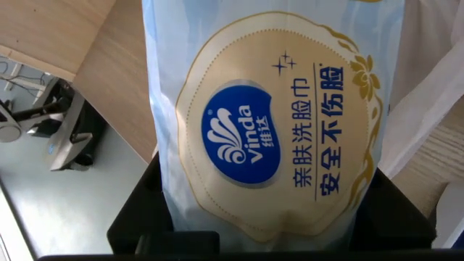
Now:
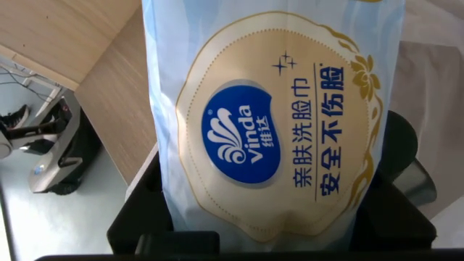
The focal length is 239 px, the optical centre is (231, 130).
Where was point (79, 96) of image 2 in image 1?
[77, 85]
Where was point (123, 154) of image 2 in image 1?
[132, 131]
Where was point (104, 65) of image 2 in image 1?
[97, 52]
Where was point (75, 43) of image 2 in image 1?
[65, 34]
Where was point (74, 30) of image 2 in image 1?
[62, 20]
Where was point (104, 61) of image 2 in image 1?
[96, 48]
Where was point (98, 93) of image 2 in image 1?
[97, 80]
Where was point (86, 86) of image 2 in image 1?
[83, 75]
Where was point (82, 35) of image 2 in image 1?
[71, 25]
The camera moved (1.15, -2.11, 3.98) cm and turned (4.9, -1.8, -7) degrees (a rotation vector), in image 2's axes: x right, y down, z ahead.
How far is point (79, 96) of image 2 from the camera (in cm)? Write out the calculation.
Match in image 1: (77, 85)
Lens distortion: small
With the camera's turn undone = (77, 85) rotated by (-4.9, 1.8, 7) degrees = (95, 89)
Parallax in x = 95 - 79 = 16 px
Pixels from centre = 95 - 231 = -136 px
Depth = (focal length × move right - pixels from centre × move ahead) / parallax = (239 × 1.15 - (-136) × 3.98) / 16 = (274.85 - (-541.28)) / 16 = 816.13 / 16 = 51.0 cm
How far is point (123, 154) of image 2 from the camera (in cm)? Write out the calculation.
Match in image 1: (132, 131)
Lens distortion: small
With the camera's turn undone = (132, 131) rotated by (-4.9, 1.8, 7) degrees = (140, 140)
Parallax in x = 140 - 123 = 17 px
Pixels from centre = 140 - 231 = -91 px
Depth = (focal length × move right - pixels from centre × move ahead) / parallax = (239 × 1.15 - (-91) × 3.98) / 17 = (274.85 - (-362.18)) / 17 = 637.03 / 17 = 37.5 cm
